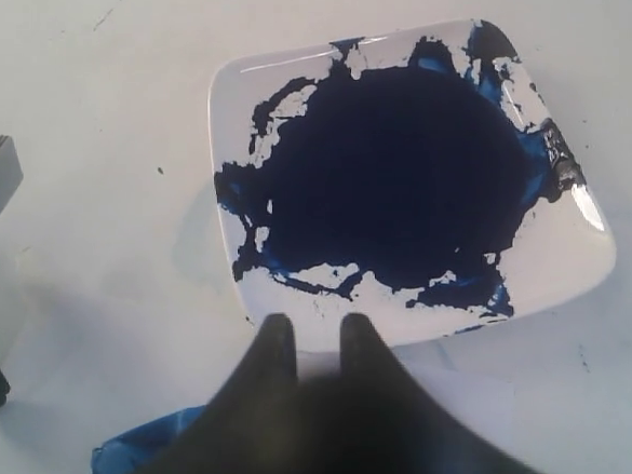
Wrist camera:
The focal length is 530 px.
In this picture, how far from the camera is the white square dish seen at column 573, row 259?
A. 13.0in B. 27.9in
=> A.
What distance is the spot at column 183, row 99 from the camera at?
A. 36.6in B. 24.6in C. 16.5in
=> C.
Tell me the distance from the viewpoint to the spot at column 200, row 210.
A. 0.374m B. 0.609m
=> A.
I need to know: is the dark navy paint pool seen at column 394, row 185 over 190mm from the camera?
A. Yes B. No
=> A.
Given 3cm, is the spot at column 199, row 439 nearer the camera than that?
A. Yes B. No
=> B.
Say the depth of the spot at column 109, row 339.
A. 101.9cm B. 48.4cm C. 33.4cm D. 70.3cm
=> C.
